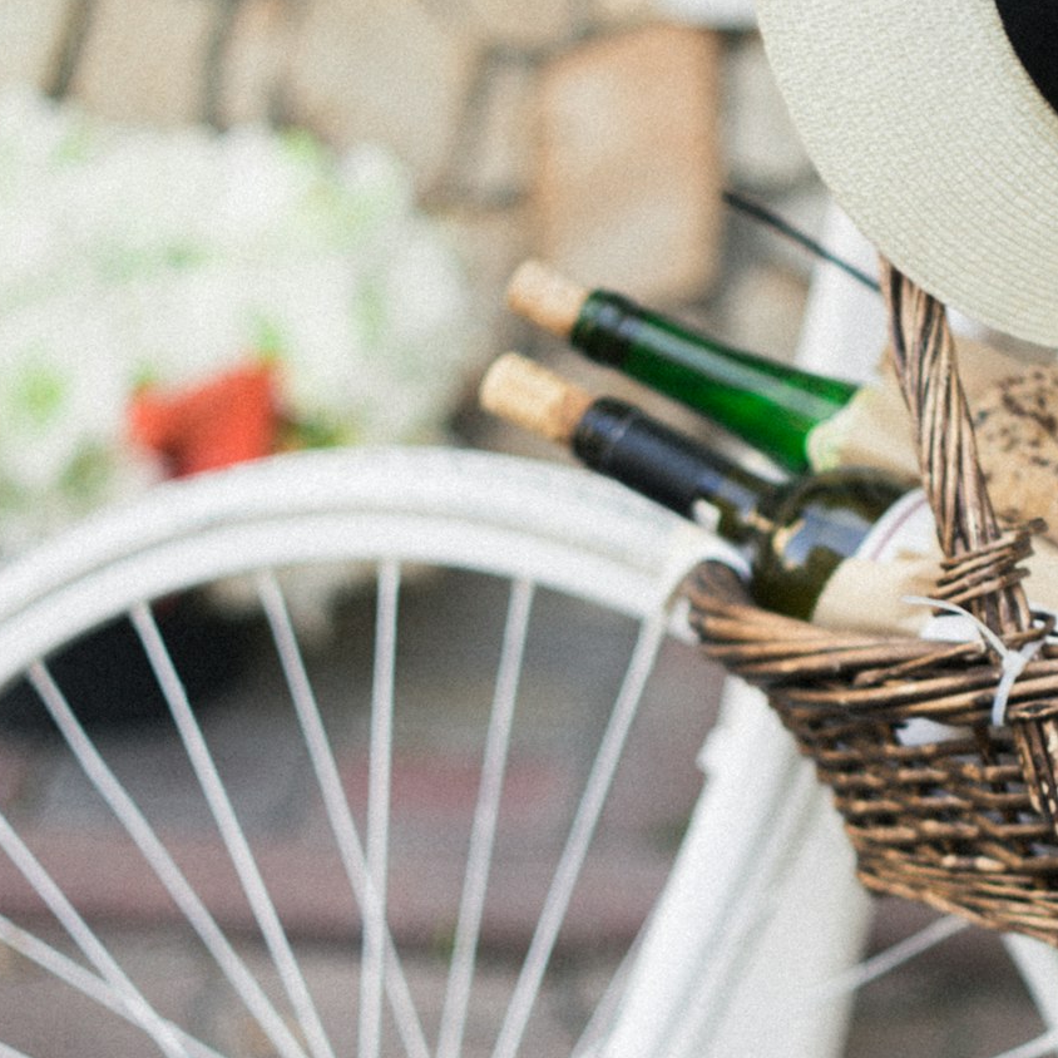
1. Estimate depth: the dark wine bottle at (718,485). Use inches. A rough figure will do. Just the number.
63
